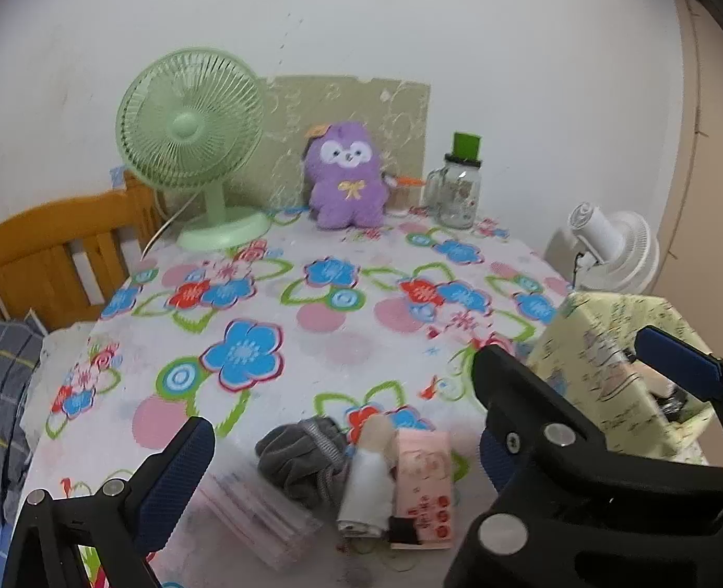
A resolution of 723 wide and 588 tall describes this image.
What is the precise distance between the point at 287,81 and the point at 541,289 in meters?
0.58

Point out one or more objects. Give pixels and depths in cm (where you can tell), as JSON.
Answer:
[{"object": "green lid", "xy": [466, 147], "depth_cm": 52.3}, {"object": "white rolled cloth", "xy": [368, 481], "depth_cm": 17.7}, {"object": "wooden headboard", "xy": [50, 261]}, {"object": "grey bundled cloth", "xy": [300, 454], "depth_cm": 17.8}, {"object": "pink packet", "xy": [423, 486], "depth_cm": 18.2}, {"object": "purple plush toy", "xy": [347, 177], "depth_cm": 52.9}]

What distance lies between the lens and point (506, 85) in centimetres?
57.7

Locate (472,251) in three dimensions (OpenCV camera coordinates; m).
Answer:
(0.186, -0.074, 0.519)

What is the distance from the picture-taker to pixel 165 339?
0.30 metres

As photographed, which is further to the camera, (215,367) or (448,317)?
(448,317)

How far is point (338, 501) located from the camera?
172 millimetres

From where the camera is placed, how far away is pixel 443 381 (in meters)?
0.28

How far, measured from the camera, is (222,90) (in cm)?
32.8

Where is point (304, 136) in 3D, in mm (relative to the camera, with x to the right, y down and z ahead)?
(-110, -318, 583)

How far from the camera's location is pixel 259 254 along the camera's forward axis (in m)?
0.47

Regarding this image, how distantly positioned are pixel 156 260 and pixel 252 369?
12.73 inches

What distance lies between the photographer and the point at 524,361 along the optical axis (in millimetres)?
301

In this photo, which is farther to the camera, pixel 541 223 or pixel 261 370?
pixel 541 223

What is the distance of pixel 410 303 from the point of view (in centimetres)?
37.5

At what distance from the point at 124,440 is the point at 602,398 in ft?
1.24

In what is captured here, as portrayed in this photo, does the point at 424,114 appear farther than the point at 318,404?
Yes

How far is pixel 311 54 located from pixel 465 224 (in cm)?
45.2
